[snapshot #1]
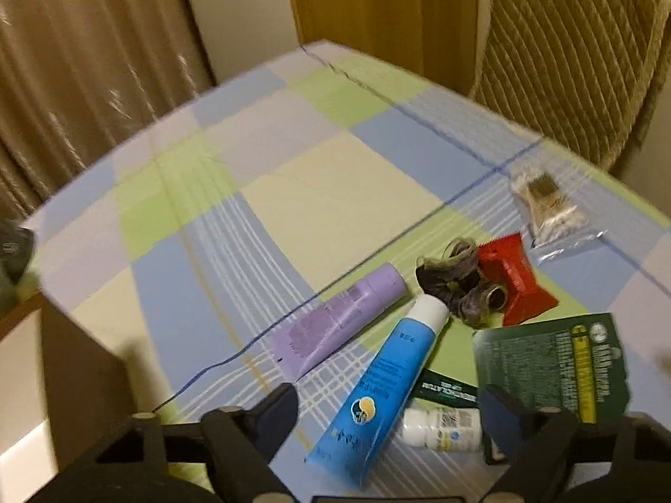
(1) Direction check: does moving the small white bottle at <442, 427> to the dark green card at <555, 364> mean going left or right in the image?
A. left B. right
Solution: B.
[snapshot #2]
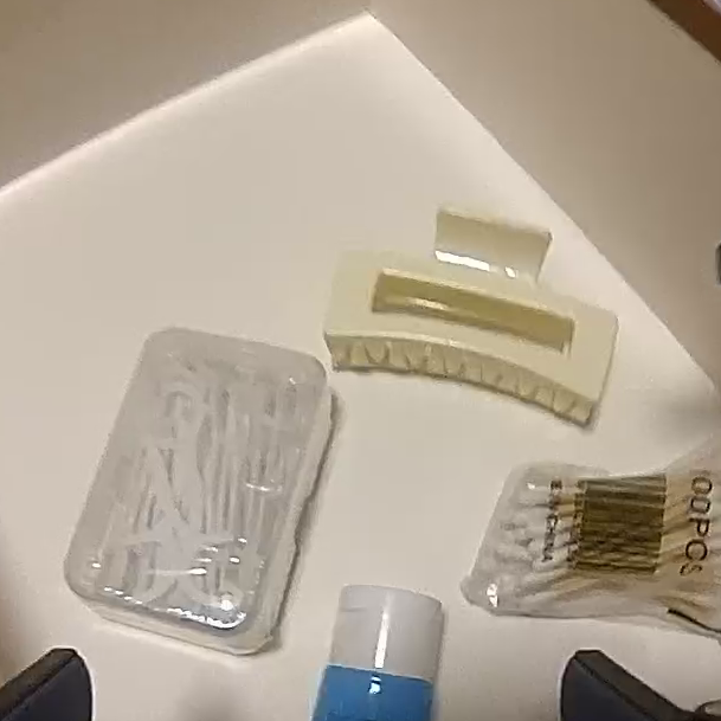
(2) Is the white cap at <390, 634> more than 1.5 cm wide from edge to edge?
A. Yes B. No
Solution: A.
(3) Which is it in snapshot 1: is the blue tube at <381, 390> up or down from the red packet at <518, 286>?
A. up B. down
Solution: B.
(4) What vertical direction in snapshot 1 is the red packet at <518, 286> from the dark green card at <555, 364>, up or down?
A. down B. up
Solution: B.
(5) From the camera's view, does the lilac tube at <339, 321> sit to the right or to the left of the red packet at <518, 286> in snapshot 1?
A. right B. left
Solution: B.
